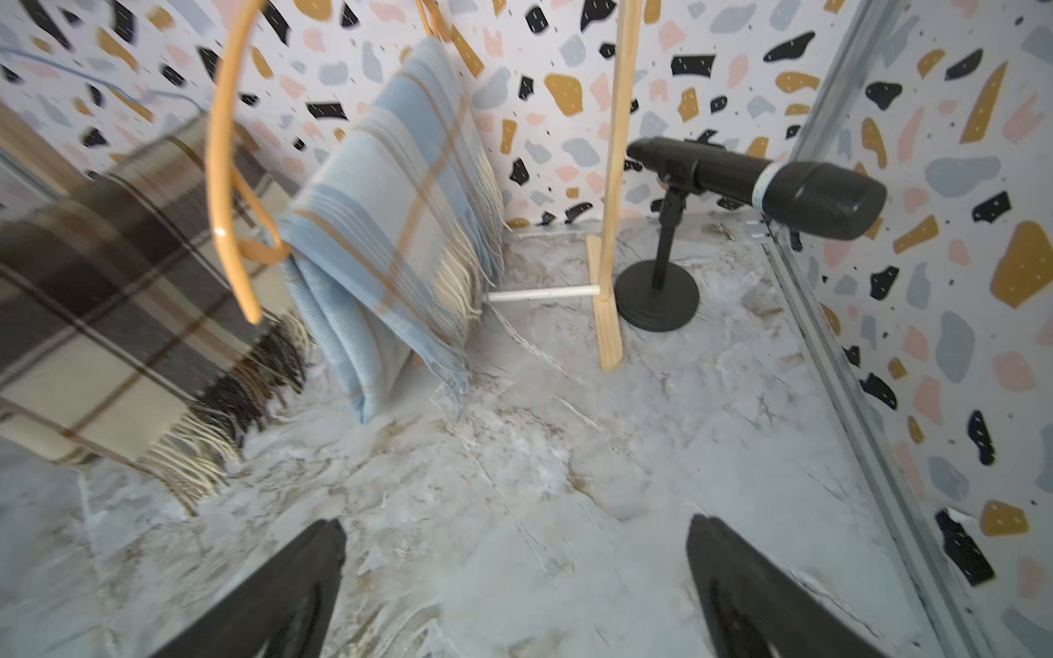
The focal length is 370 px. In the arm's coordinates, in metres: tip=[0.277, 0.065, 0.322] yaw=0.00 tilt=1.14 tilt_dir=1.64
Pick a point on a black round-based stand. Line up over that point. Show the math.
Black round-based stand: pixel (656, 289)
Where the gripper would land: (568, 612)
Gap right in the picture: about 0.140 m
Gap up in the picture: about 0.324 m
Picture right, in the arm's axes = (cos(yaw), sin(yaw)) = (cos(0.00), sin(0.00)) = (1.000, 0.000)
Picture up, in the arm's axes = (-sin(yaw), cos(yaw)) = (0.000, 1.000)
Move = gap right * picture right + gap up * picture up = 0.140 * (1.000, 0.000) + 0.324 * (0.000, 1.000) = (0.140, 0.324) m
Target = tip + move = (0.277, 0.065) + (0.140, 0.324) = (0.417, 0.389) m
Length of the move = sqrt(0.140^2 + 0.324^2) = 0.353 m
Lined up before the move (within 0.02 m)? 0.353 >= 0.02, so no
